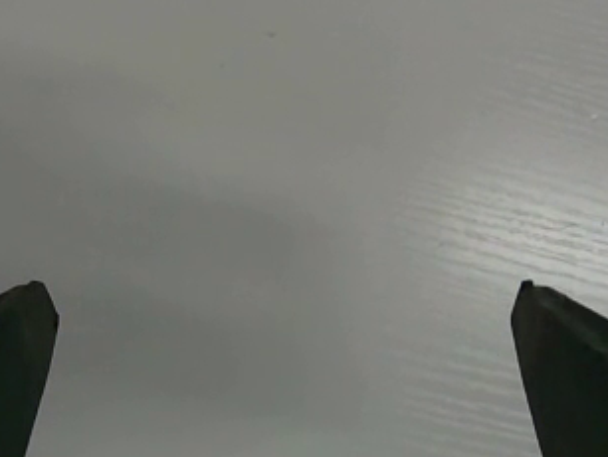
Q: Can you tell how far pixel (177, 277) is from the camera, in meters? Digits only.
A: 0.277
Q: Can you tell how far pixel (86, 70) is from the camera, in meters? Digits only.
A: 0.274
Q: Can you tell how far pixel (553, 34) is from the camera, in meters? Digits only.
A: 0.272
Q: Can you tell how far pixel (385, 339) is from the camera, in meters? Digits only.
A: 0.276
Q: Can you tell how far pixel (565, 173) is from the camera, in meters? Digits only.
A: 0.273
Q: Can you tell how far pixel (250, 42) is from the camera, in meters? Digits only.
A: 0.273
